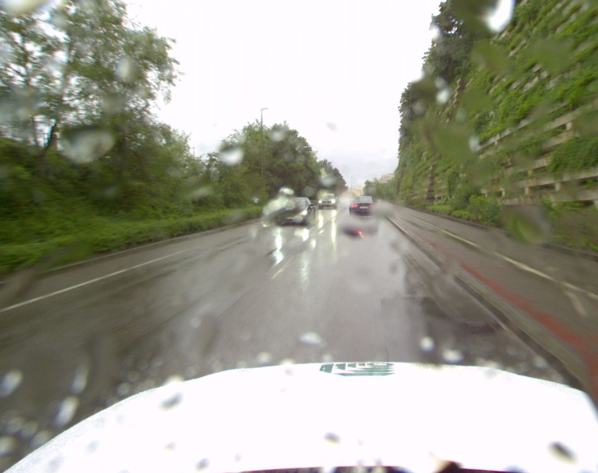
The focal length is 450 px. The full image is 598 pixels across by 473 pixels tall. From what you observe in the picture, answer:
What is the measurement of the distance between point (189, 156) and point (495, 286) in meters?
20.9

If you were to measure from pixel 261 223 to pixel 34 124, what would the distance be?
41.5 feet

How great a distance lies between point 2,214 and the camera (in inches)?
415

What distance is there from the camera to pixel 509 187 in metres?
16.5

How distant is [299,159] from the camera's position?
46074 millimetres

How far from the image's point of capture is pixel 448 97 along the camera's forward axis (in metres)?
40.2

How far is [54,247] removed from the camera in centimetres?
1014

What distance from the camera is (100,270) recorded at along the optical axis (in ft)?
32.4

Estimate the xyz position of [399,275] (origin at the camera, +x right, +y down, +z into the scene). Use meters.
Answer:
(1.87, 0.68, 8.16)

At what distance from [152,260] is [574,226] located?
10413mm

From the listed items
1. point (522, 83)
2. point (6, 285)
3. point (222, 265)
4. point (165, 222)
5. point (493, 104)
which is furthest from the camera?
point (493, 104)

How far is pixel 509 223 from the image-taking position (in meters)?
14.7

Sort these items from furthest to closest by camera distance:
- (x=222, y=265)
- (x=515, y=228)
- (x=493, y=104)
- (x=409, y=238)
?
1. (x=493, y=104)
2. (x=409, y=238)
3. (x=515, y=228)
4. (x=222, y=265)

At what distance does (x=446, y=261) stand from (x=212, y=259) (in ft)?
17.5

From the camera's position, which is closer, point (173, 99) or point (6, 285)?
point (6, 285)

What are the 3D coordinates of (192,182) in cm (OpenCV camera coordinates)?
(-480, -256, 2174)

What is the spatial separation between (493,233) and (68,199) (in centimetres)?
1237

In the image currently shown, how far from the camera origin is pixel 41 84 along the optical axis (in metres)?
12.6

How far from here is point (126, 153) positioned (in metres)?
16.3

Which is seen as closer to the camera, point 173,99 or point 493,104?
point 173,99

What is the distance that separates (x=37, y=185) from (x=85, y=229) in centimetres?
187

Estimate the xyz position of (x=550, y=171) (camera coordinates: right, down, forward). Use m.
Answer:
(7.53, -1.89, 12.65)

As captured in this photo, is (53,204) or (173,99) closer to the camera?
(53,204)
